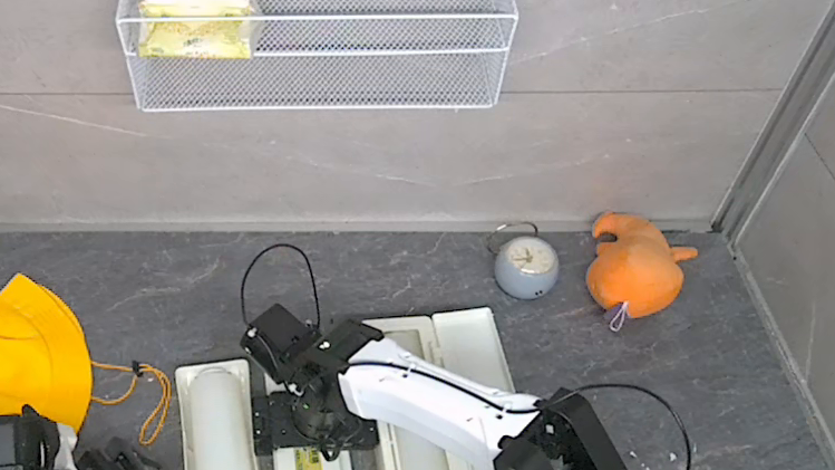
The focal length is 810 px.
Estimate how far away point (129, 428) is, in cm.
101.8
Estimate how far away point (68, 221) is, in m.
1.264
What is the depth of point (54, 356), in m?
1.066
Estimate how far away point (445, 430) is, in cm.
64.9
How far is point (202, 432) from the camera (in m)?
0.949
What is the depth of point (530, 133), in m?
1.138
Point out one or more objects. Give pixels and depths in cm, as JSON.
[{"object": "orange plush toy", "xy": [638, 270], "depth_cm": 107.7}, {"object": "small grey alarm clock", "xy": [525, 265], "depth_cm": 113.2}]
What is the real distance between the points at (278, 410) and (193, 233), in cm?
41.1
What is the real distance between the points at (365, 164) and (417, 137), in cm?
8.5
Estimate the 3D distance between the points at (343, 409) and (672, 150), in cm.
71.5
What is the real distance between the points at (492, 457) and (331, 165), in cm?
66.7
